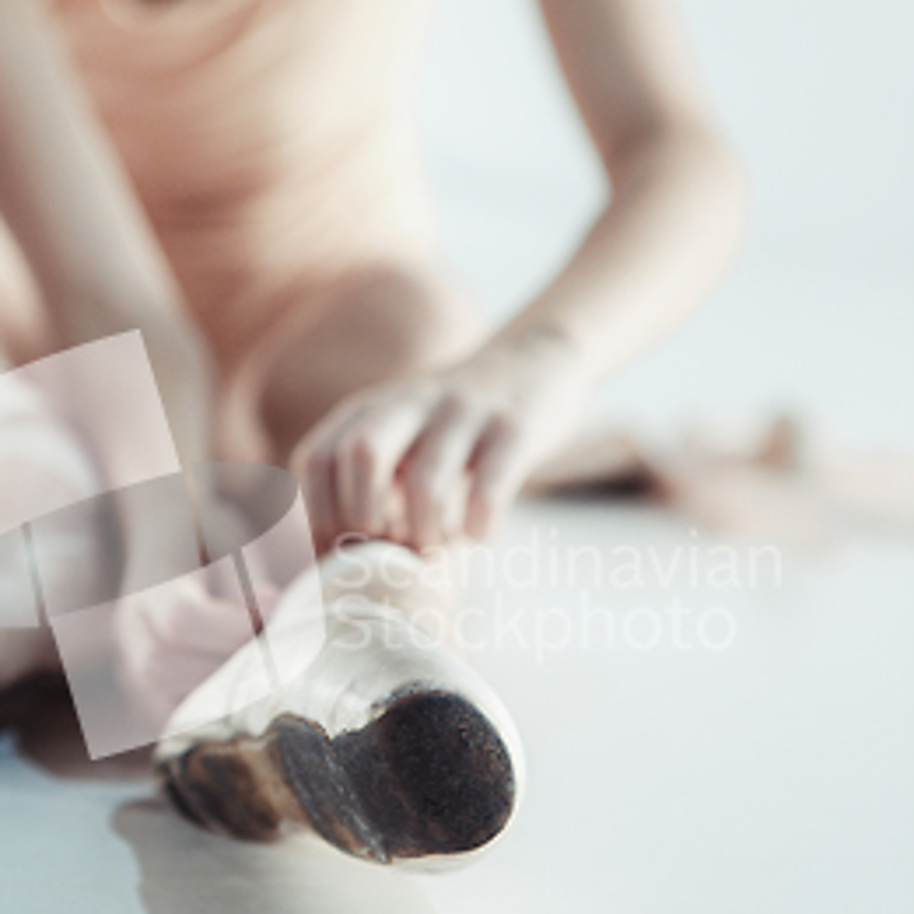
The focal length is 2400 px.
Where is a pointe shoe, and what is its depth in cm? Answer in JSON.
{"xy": [351, 747], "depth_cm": 69.3}
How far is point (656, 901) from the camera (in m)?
0.774
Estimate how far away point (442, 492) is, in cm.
79.5
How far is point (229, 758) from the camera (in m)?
0.763
